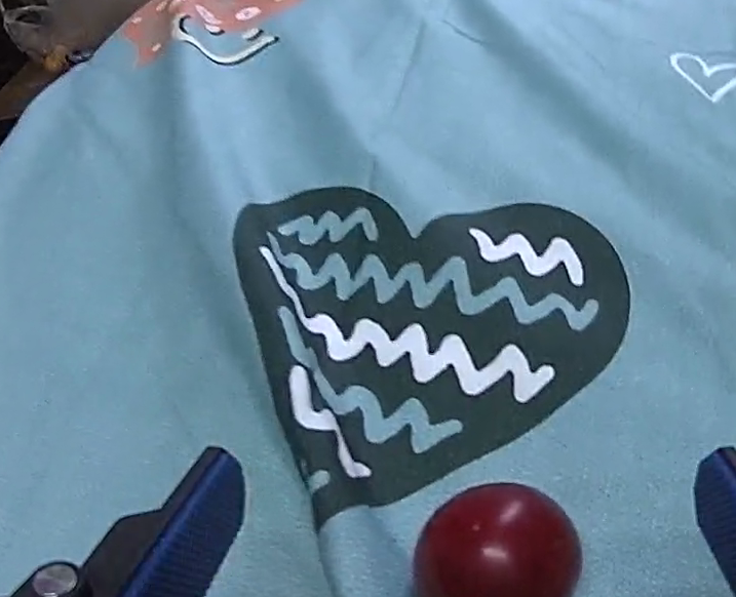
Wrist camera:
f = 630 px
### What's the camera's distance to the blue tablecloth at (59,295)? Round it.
24 centimeters

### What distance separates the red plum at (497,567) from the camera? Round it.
12 centimeters

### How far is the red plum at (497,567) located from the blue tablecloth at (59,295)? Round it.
20 centimeters

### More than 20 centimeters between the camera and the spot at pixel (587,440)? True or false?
false

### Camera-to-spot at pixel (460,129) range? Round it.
27 centimeters

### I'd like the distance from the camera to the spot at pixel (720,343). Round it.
18 centimeters

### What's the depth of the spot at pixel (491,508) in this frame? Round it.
13 centimeters

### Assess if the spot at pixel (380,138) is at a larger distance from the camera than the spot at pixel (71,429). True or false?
true

